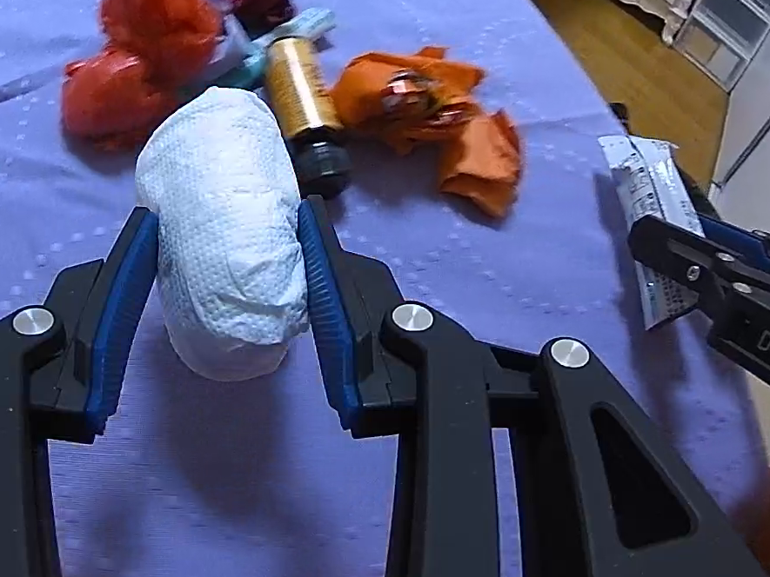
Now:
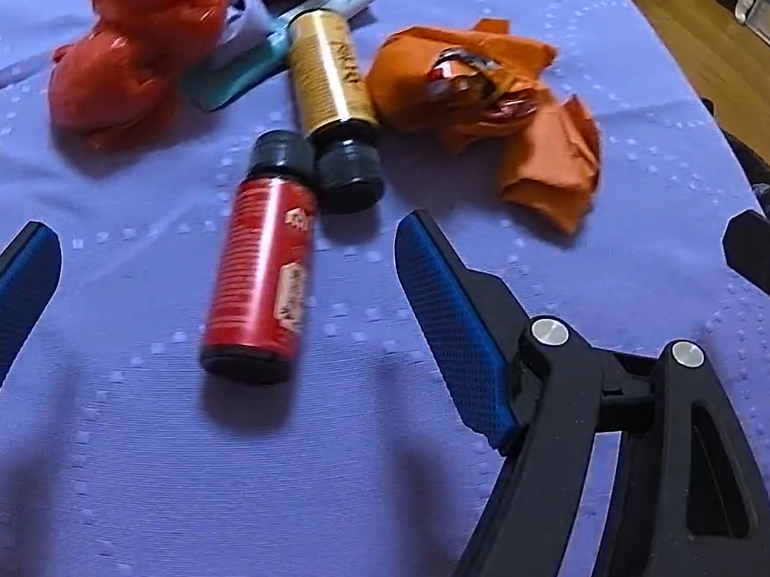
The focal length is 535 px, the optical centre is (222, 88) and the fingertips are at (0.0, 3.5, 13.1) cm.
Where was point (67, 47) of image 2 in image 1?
[78, 63]
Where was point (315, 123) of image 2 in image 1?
[293, 129]
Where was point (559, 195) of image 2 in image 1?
[489, 186]
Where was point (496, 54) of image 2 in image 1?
[437, 74]
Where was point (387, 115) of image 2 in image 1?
[350, 123]
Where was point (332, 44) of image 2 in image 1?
[304, 66]
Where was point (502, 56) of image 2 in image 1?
[442, 76]
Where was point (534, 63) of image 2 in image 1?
[467, 83]
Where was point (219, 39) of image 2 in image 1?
[211, 60]
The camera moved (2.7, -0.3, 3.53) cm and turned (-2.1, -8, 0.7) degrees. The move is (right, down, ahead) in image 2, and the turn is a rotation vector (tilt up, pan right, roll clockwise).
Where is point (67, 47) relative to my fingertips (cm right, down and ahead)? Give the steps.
Same point in image 1: (78, 63)
Lens distortion: small
Without the rotation = (78, 63) rotated by (2.1, 8, -0.7) degrees = (155, 45)
Disparity in x = 155 − 67 = 88 px
Pixels from centre = 155 − 222 = -67 px
Depth = (focal length × move right − pixels from centre × move ahead) ÷ disparity = (535 × 2.7 − (-67) × 3.53) ÷ 88 = (1444.5 − (-236.51)) ÷ 88 = 1681.01 ÷ 88 = 19.1 cm
Right of the camera ≈ -5.7 cm
Down from the camera ≈ -1.5 cm
From the fingertips = (right, down, depth) − fingertips = (-5.7, -1.5, 19.1) − (0.0, 3.5, 13.1) = (-5.7, -5.0, 6.0) cm
Would the fingertips close on that exact spot? no
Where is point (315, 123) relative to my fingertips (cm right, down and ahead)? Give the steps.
Same point in image 1: (293, 129)
Lens distortion: small
Without the rotation = (293, 129) rotated by (2.1, 8, -0.7) degrees = (371, 109)
Disparity in x = 371 − 315 = 56 px
Pixels from centre = 371 − 222 = 149 px
Depth = (focal length × move right − pixels from centre × move ahead) ÷ disparity = (535 × 2.7 − 149 × 3.53) ÷ 56 = (1444.5 − 525.97) ÷ 56 = 918.53 ÷ 56 = 16.4 cm
Right of the camera = (x − centre x) × depth ÷ focal length = (315 − 222) × 16.4 ÷ 535 = 2.9 cm
Down from the camera = (y − centre y) × depth ÷ focal length = (123 − 88) × 16.4 ÷ 535 = 1.1 cm
From the fingertips = (right, down, depth) − fingertips = (2.9, 1.1, 16.4) − (0.0, 3.5, 13.1) = (2.9, -2.4, 3.3) cm
Would the fingertips close on that exact spot? no
